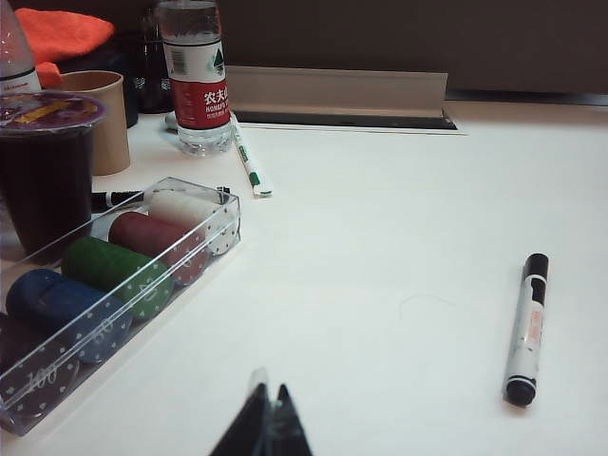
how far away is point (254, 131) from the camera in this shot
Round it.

Maybe 59cm.

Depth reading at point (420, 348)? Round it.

About 28cm.

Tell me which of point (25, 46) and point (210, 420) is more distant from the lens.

The more distant is point (25, 46).

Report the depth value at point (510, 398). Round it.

Somewhere near 24cm.

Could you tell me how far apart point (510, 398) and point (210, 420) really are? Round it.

17cm or so.

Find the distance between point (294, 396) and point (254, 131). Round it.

Straight line: 42cm.

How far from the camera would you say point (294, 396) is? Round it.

It's 24cm away.

